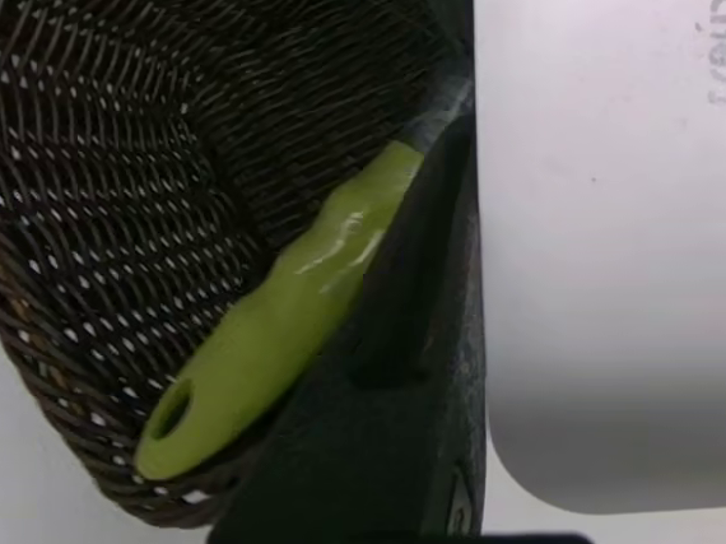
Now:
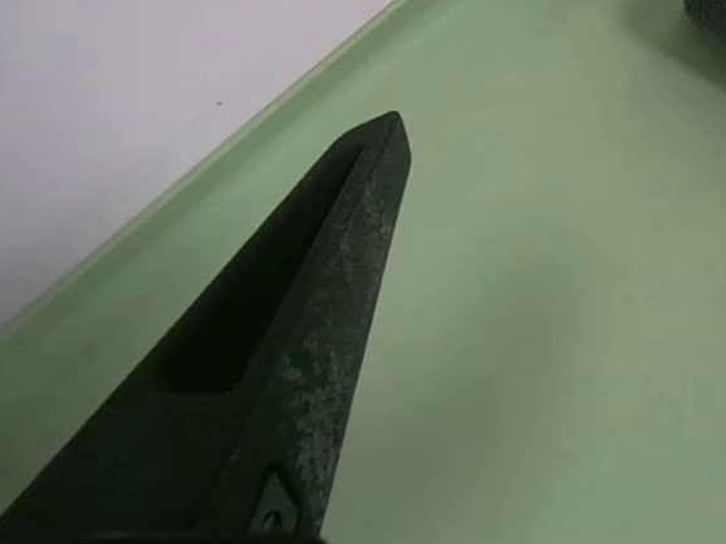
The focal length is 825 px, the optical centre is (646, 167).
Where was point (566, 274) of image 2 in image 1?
out of view
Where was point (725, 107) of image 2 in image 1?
out of view
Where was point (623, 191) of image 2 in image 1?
out of view
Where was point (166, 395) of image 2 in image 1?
on the gripper
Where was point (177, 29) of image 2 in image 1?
out of view
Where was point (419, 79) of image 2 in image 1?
out of view
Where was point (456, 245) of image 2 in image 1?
out of view
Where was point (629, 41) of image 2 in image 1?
out of view
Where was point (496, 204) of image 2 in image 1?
out of view
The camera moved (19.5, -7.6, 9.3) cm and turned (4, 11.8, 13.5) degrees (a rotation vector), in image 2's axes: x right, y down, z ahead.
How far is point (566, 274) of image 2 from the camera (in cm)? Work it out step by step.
Match in image 1: out of view, so can't triangulate
Depth by eye ≈ 26.4 cm
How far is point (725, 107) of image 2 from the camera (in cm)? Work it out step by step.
Match in image 1: out of view, so can't triangulate
Depth by eye ≈ 28.0 cm
